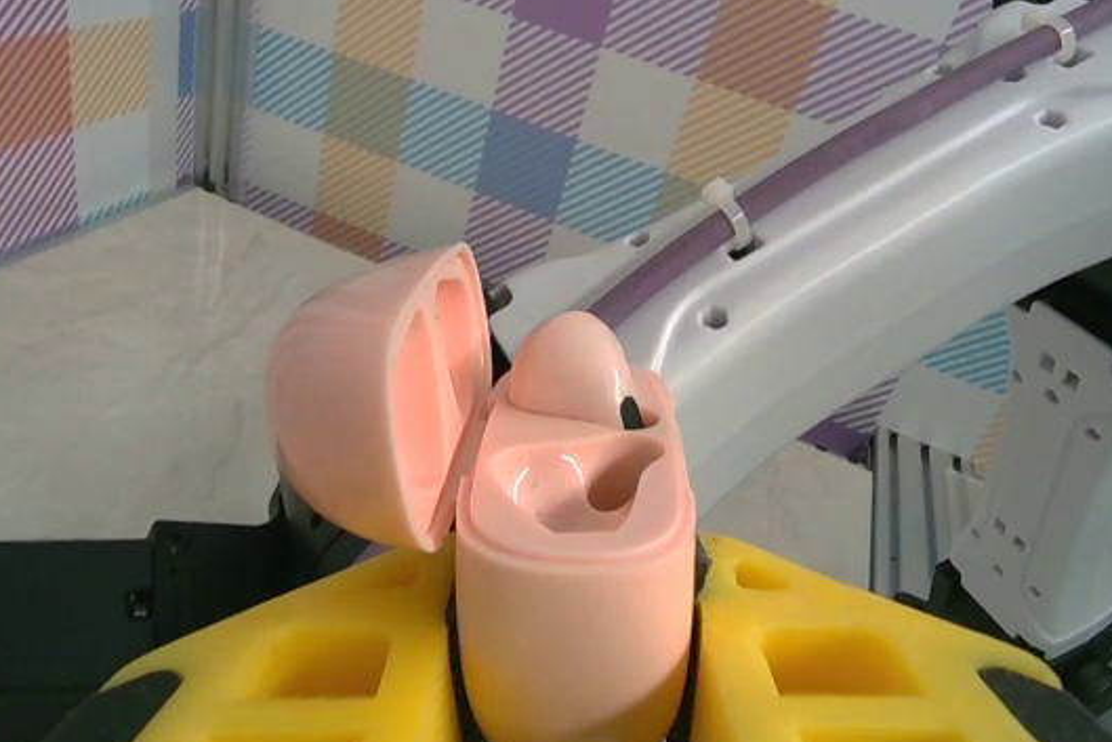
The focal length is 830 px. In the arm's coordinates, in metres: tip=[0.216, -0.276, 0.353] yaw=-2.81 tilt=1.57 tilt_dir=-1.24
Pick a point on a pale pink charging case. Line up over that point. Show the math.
Pale pink charging case: at (572, 574)
Going straight down, the gripper lands at: (577, 584)
Error right in the image ≈ -0.007 m
Error up in the image ≈ -0.024 m
Image right, in the arm's axes = (cos(yaw), sin(yaw)) = (cos(-2.81), sin(-2.81)) = (-0.946, -0.326)
Image up, in the arm's axes = (-sin(yaw), cos(yaw)) = (0.326, -0.946)
Move = error right * image right + error up * image up = -0.007 * (-0.946, -0.326) + (-0.024) * (0.326, -0.946) = (-0.001, 0.025) m
New position = tip + move = (0.216, -0.276) + (-0.001, 0.025) = (0.215, -0.251) m
Distance to move = sqrt((-0.001)^2 + 0.025^2) = 0.025 m
Lined up before moving (within 0.02 m)? 0.025 >= 0.02, so no
